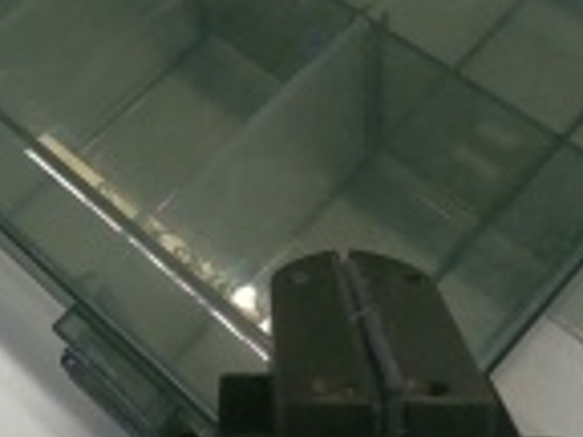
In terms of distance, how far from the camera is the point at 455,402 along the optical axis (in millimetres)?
76

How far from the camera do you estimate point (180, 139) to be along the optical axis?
0.184 m

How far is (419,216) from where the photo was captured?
17.2 centimetres

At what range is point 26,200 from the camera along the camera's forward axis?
0.134 m

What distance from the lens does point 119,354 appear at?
11.1cm

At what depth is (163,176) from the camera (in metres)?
0.179

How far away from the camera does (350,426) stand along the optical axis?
3.03 inches

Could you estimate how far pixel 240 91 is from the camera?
188 millimetres

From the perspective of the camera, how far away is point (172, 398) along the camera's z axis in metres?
0.104
